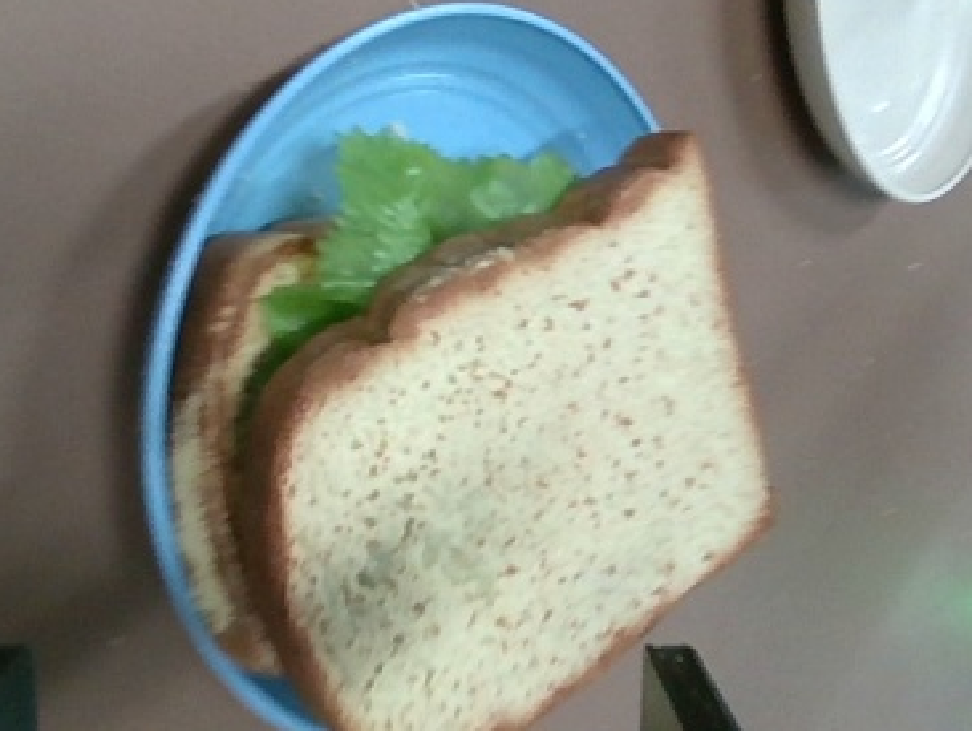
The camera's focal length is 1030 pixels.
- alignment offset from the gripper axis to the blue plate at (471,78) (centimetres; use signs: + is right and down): (3, -11)
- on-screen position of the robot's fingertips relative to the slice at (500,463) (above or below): below
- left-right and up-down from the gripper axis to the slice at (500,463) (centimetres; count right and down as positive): (3, -1)
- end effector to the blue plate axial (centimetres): 14
